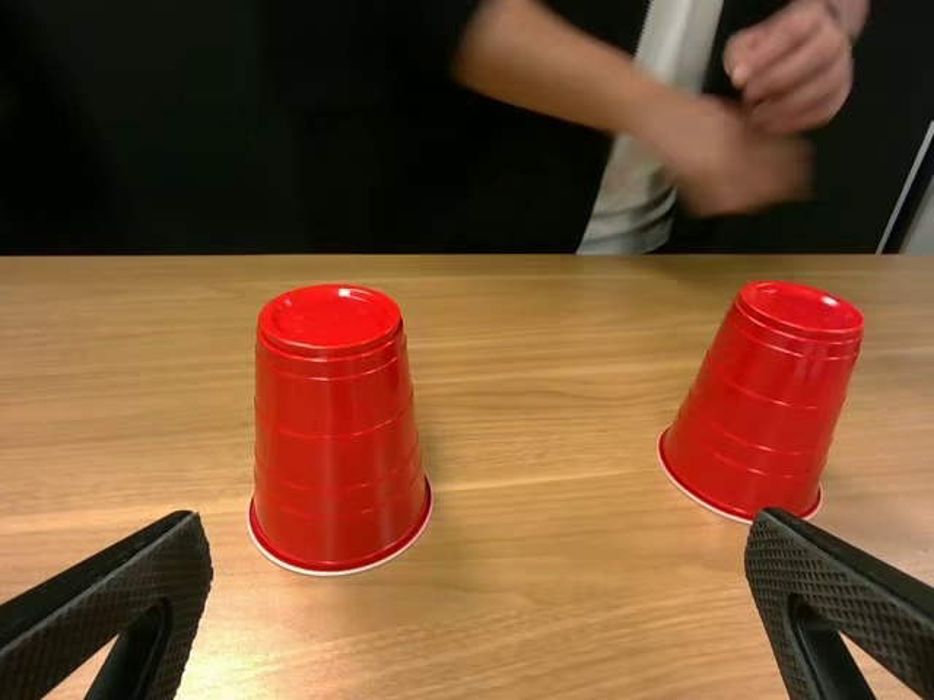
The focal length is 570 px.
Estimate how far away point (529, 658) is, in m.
0.238
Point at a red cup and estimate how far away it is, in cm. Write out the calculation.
Pixel: (745, 448)
Opposite edges: (728, 515), (787, 283)
Apparent size = sqrt((787 - 728)^2 + (515 - 283)^2) = 239 px
True size: about 13.3 cm
Depth = focal length * true size / apparent size = 570 * 13.3 / 239 = 31.7 cm
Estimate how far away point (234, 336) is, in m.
0.444
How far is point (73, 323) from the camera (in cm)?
44.3
